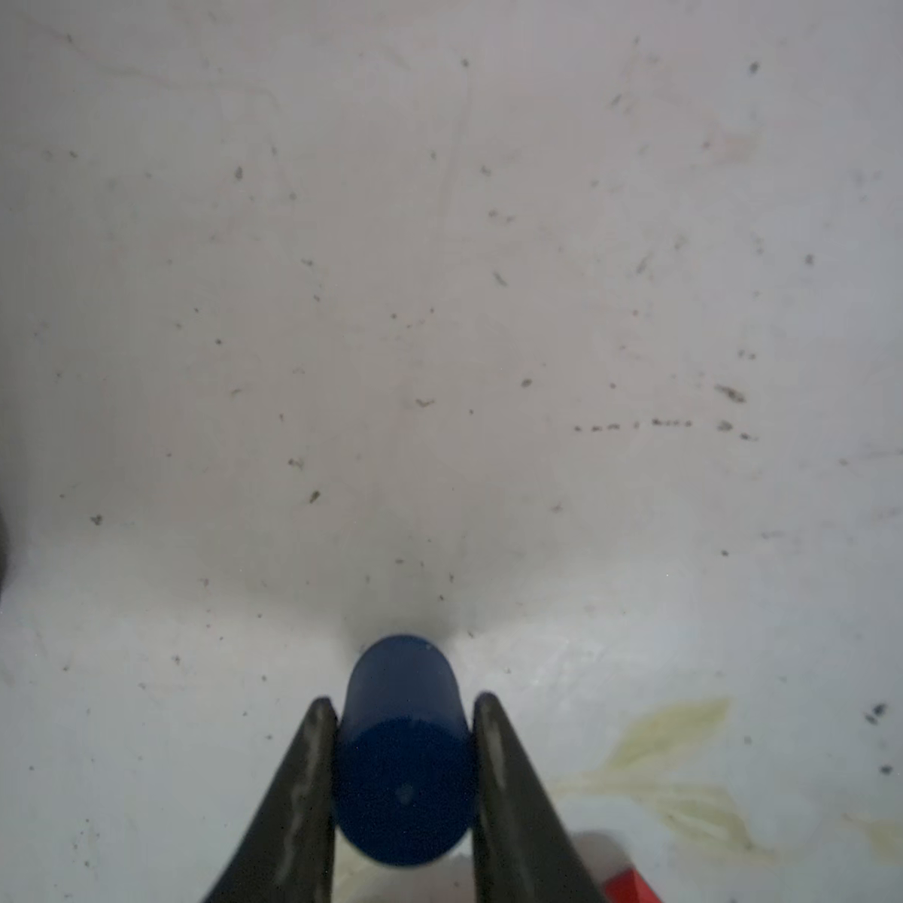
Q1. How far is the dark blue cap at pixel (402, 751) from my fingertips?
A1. 1.8 centimetres

